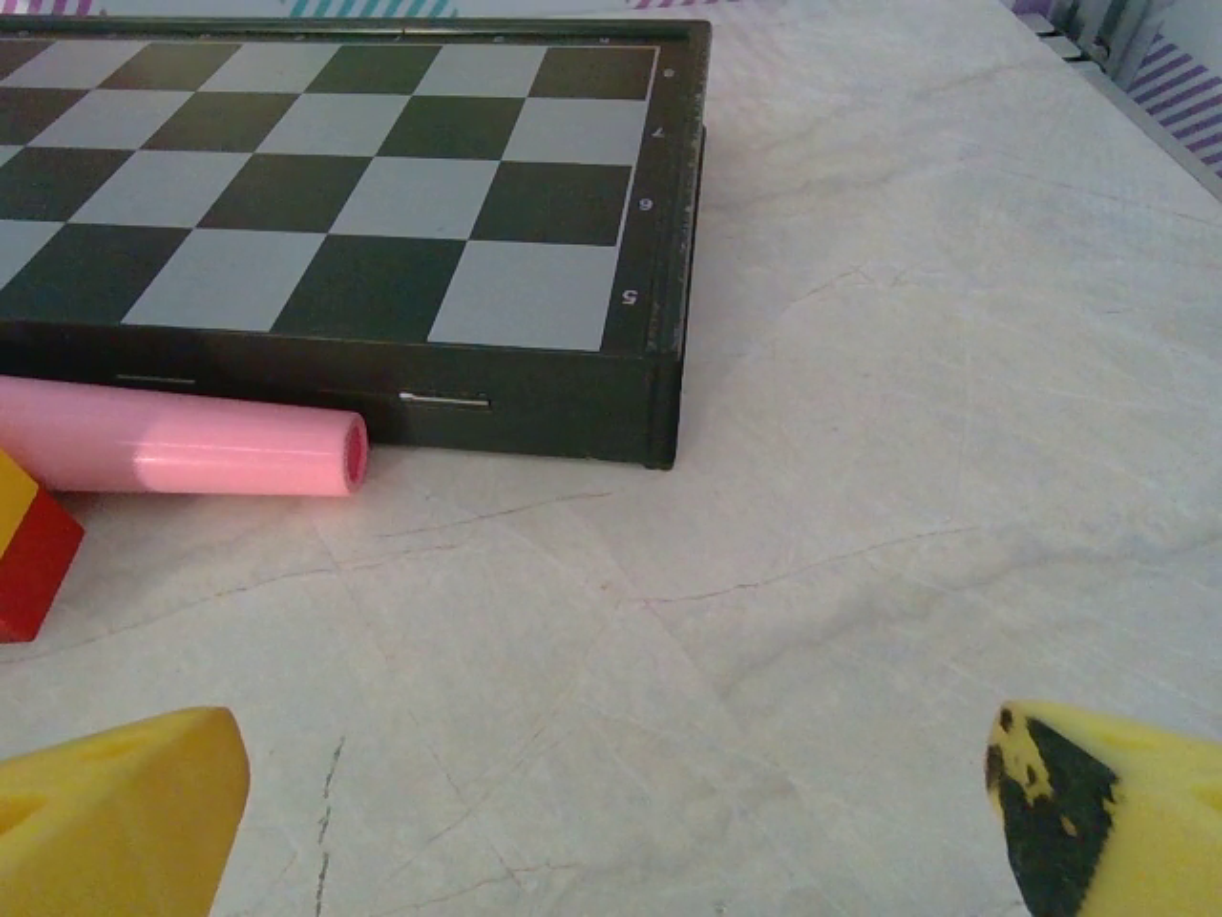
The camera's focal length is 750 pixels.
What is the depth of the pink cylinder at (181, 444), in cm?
18.6
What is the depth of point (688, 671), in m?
0.164
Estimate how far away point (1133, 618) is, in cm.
16.8
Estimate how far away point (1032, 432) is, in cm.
20.2
